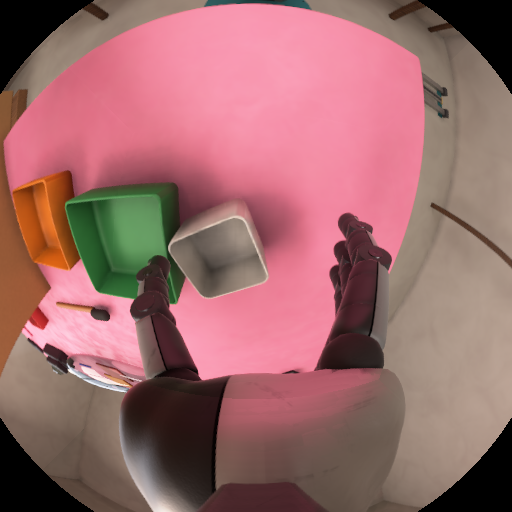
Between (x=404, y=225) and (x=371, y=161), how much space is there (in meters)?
0.124

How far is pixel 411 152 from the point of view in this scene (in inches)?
5.95

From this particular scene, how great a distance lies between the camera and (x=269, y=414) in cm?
2.3

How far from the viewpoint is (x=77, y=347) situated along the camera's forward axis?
404 mm

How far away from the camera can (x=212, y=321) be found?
293 millimetres

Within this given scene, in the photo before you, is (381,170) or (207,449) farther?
(381,170)

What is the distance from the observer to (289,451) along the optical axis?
1.6 centimetres

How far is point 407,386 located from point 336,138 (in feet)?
8.784

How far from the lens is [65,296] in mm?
249

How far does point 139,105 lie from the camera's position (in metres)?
0.113

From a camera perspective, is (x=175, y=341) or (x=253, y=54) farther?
(x=253, y=54)

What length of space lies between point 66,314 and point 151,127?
0.531 metres

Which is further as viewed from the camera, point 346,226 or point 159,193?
point 159,193

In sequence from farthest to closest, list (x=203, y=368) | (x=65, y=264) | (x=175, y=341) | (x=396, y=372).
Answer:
(x=396, y=372) → (x=203, y=368) → (x=65, y=264) → (x=175, y=341)

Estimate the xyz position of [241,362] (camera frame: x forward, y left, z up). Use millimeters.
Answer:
(396, 36, -263)

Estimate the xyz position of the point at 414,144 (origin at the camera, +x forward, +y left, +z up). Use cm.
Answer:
(14.4, -21.2, 14.9)

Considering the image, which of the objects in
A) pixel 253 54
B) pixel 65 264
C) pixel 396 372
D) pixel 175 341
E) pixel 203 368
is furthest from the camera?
pixel 396 372

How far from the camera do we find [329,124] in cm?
14.2

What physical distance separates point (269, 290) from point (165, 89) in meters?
0.282

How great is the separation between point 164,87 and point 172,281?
0.666ft

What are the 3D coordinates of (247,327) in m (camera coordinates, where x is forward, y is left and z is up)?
(0.308, 0.015, -0.128)

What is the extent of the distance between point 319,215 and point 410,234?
1.521 metres

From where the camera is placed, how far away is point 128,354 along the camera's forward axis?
0.382 m
